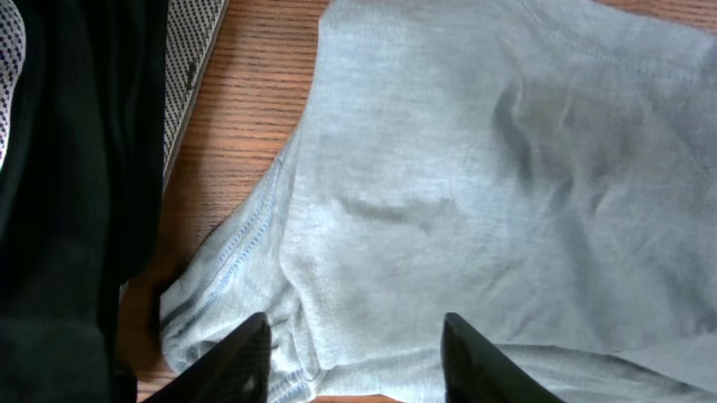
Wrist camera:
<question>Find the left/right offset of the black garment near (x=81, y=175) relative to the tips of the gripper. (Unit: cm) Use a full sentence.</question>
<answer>Measured sideways from the fingers, the position of the black garment near (x=81, y=175) is 8.3 cm left.</answer>
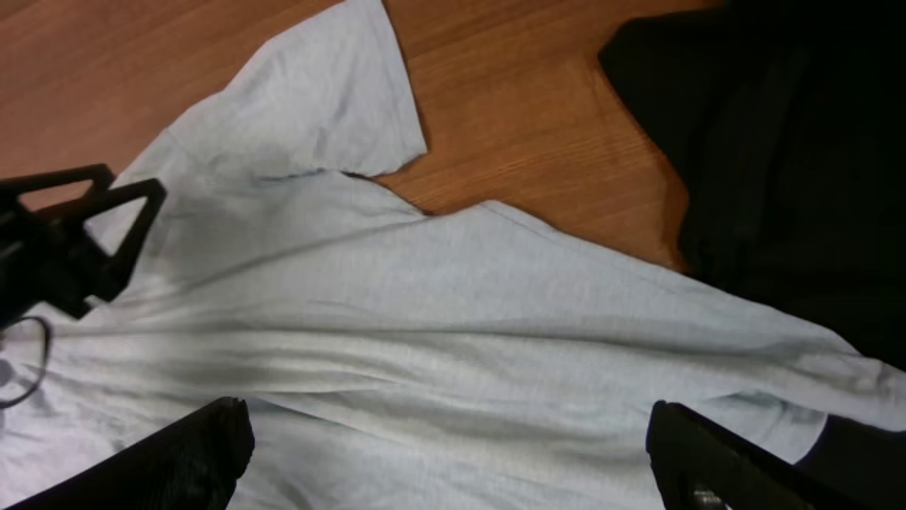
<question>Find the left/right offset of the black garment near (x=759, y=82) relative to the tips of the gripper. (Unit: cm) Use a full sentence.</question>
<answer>Measured sideways from the fingers, the position of the black garment near (x=759, y=82) is 21.1 cm right.</answer>
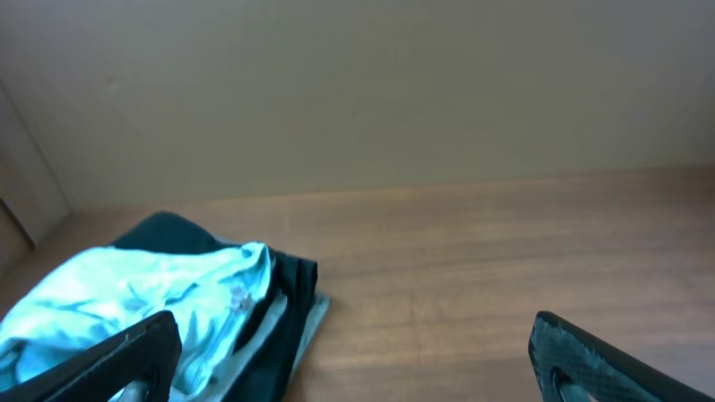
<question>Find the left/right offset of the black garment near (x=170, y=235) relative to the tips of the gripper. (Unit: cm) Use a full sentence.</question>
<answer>Measured sideways from the fingers, the position of the black garment near (x=170, y=235) is 23.0 cm left.</answer>
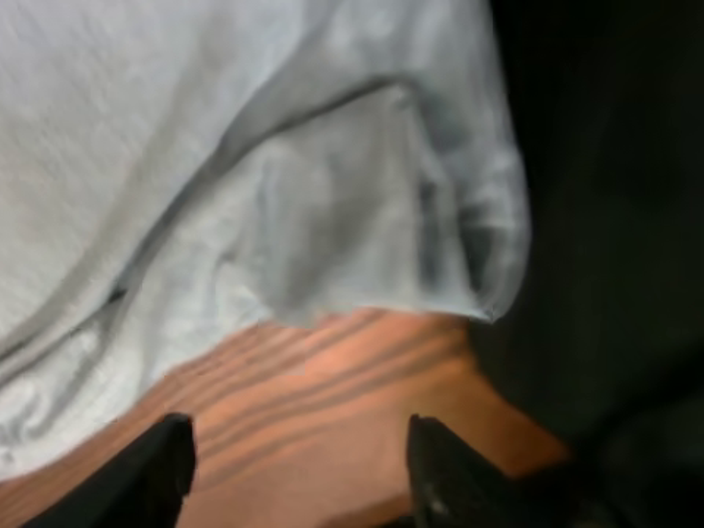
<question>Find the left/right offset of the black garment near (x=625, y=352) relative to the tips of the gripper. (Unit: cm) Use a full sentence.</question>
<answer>Measured sideways from the fingers, the position of the black garment near (x=625, y=352) is 11.0 cm right.</answer>
